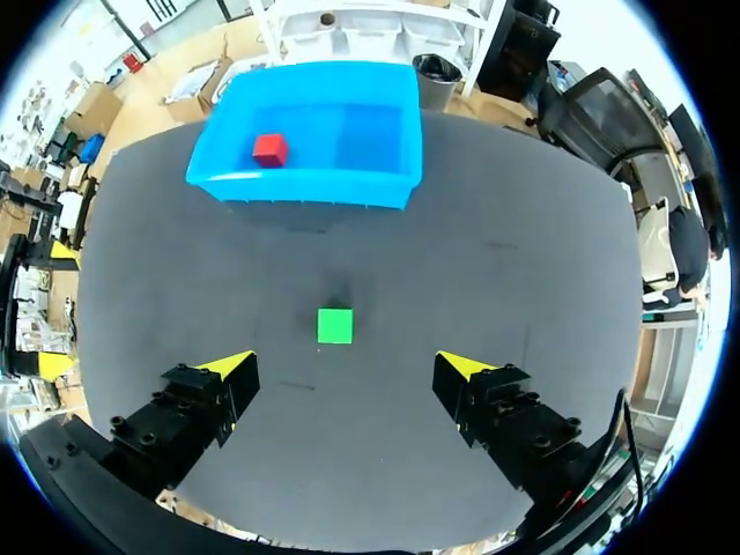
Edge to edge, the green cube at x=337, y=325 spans 3.0 centimetres.
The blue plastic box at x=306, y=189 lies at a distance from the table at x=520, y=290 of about 24.7 centimetres.
